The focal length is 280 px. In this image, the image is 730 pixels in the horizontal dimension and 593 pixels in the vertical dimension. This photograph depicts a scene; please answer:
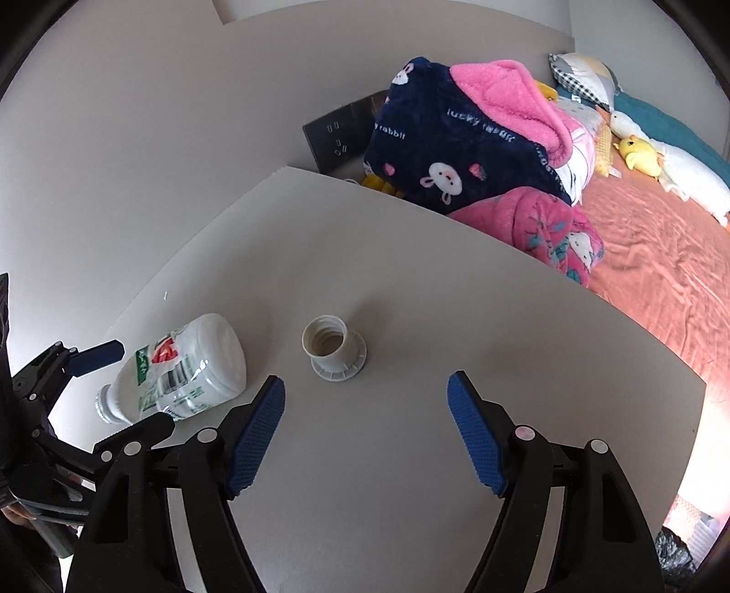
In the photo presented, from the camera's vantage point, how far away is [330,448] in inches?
5.09

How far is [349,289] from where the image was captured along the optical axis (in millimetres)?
183

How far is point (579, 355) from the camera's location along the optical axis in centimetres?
12.0

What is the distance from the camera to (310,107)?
11.69 inches

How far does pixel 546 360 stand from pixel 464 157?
24.4 centimetres

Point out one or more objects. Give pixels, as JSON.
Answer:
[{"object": "orange sheet", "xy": [661, 256]}, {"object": "black bag", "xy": [675, 557]}, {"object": "white cap", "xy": [332, 349]}]

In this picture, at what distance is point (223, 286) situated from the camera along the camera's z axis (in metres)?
0.218

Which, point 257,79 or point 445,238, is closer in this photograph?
point 445,238

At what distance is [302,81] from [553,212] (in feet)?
1.090

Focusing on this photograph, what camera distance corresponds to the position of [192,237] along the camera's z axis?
284 mm

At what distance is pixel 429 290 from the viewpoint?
168 millimetres

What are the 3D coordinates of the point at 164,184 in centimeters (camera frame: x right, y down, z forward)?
(-21.9, -13.4, 22.7)

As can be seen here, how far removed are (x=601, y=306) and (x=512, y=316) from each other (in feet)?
0.219

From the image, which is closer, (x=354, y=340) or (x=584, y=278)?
(x=354, y=340)

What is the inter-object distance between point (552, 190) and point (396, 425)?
28.4 centimetres

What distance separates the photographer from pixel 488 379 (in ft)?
0.426

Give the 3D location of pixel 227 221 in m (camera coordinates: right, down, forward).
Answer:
(-0.156, -0.097, 0.280)

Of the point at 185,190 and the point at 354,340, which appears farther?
the point at 185,190
